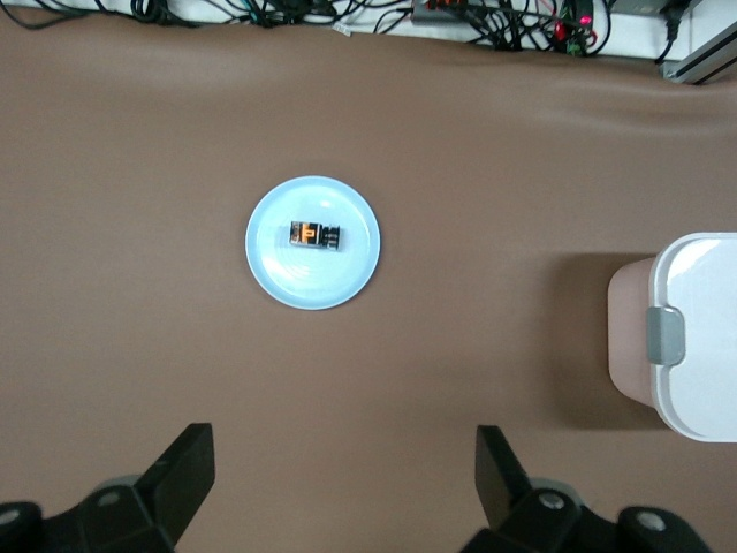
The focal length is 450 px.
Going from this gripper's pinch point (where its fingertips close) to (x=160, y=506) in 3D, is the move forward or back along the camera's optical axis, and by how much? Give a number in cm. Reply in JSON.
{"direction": "back", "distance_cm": 4.9}

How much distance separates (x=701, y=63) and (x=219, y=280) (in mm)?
763

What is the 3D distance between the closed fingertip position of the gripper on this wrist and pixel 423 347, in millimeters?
482

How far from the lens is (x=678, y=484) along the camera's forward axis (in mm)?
649

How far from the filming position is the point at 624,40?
68.4 cm

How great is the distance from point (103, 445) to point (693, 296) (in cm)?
76.9

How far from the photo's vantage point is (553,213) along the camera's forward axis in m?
0.660

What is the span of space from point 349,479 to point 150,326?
0.350 meters

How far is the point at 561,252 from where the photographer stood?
2.157 ft

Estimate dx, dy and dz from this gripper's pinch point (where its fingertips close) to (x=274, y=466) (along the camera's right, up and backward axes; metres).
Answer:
(-0.125, -0.194, -0.452)

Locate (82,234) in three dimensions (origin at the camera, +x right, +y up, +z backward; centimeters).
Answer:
(-40.5, 6.5, -61.8)

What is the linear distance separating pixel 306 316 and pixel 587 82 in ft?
1.809

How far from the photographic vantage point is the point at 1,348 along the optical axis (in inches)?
23.74

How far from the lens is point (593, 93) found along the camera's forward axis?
26.58 inches

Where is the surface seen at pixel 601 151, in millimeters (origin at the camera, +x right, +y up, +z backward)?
(347, 196, -670)

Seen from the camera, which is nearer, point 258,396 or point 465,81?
point 258,396

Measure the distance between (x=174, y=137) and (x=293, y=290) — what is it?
27.8 cm

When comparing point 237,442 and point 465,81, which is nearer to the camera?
point 237,442

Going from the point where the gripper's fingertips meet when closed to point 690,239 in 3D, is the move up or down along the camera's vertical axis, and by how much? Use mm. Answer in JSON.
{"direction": "up", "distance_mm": 111}

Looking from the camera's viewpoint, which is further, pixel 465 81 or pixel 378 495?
pixel 465 81

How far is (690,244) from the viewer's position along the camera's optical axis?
50.5 centimetres

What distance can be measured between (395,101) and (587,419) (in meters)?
0.544

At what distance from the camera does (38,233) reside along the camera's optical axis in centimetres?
61.4

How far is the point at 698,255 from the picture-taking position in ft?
1.658

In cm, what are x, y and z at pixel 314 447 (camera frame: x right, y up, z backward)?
(-8.0, -23.2, -62.1)
